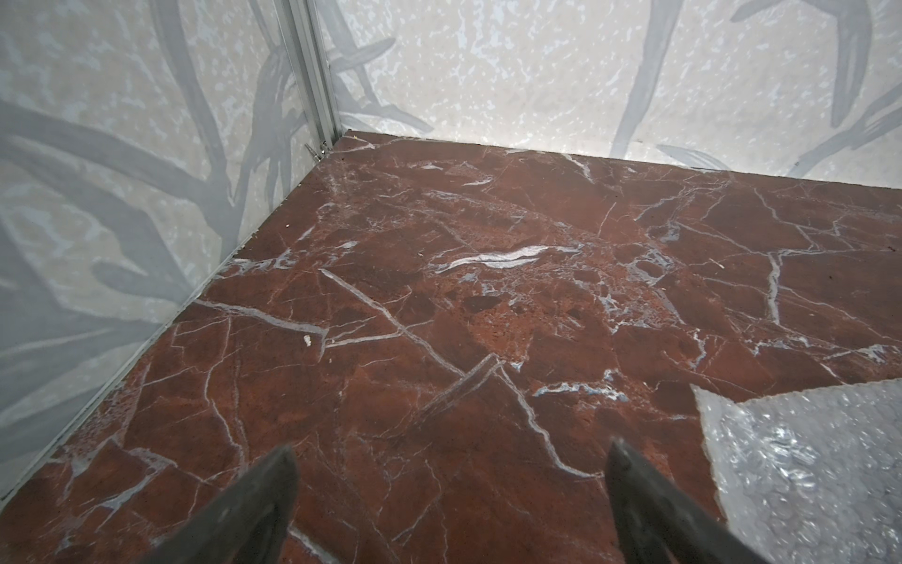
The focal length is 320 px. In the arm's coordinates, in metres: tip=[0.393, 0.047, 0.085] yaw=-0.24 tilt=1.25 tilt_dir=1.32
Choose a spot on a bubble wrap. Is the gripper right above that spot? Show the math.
Bubble wrap: pixel (805, 464)
Where the gripper would land: (448, 516)
Offset right in the image ≈ 0.186 m
Offset up in the image ≈ 0.020 m
Image right, in the arm's axes = (cos(yaw), sin(yaw)) = (cos(-0.24), sin(-0.24)) = (0.971, -0.238)
Image up, in the arm's axes = (-sin(yaw), cos(yaw)) = (0.238, 0.971)
Move = offset right × image right + offset up × image up = 0.186 × (0.971, -0.238) + 0.020 × (0.238, 0.971) = (0.185, -0.025) m
Goal = tip + move = (0.393, 0.047) + (0.185, -0.025) = (0.578, 0.022) m
Distance to move = √(0.185² + (-0.025)²) = 0.187 m
Lined up (within 0.02 m)? 0.187 ≥ 0.02, so no
